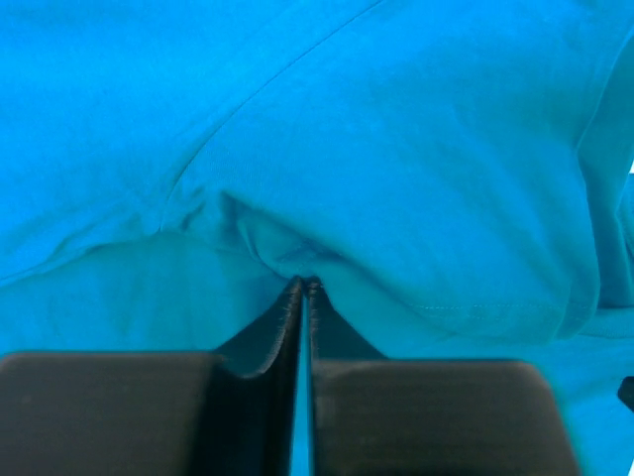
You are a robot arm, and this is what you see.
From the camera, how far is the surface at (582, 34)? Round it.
15 cm.

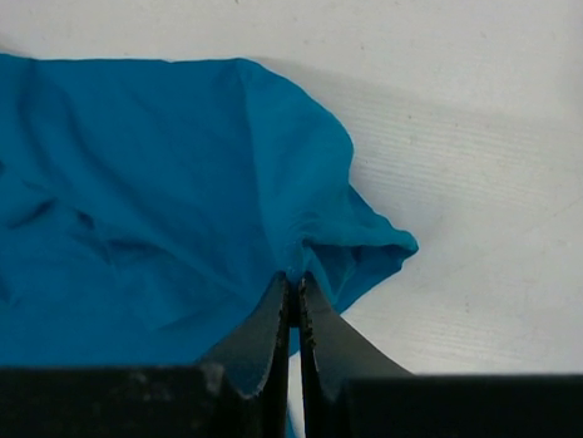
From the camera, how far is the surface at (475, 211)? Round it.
37 cm.

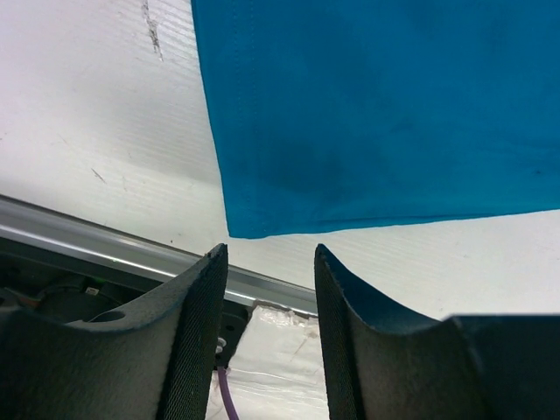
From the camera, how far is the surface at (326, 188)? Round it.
17 cm.

